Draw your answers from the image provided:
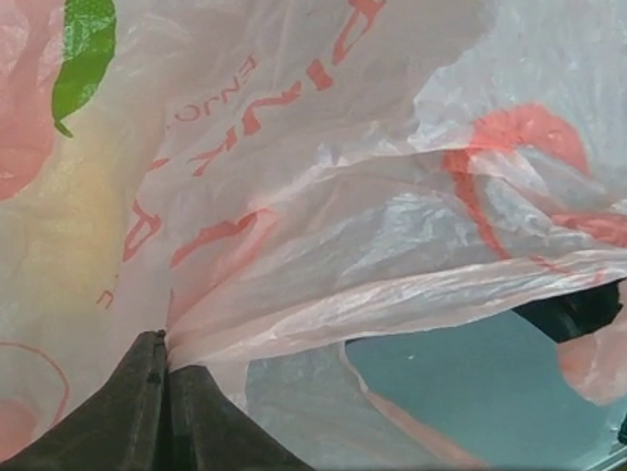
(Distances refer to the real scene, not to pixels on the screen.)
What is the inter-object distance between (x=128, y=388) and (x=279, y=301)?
0.112 feet

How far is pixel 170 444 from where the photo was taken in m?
0.092

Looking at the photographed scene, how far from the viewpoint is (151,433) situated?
8.7 centimetres

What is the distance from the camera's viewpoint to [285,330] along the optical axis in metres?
0.121

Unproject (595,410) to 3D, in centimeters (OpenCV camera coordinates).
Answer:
(31.3, 20.0, 81.8)

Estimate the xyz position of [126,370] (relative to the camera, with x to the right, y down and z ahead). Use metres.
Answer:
(-0.033, 0.024, 0.111)

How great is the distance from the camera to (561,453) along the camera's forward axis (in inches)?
33.08

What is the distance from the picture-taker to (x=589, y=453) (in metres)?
0.883

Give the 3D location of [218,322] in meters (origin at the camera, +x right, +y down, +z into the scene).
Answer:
(-0.018, 0.016, 0.123)

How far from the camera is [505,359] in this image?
0.646 meters

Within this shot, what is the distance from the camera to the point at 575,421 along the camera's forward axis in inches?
31.72

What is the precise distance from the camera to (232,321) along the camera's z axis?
0.122 meters

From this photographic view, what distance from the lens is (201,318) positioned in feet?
0.404
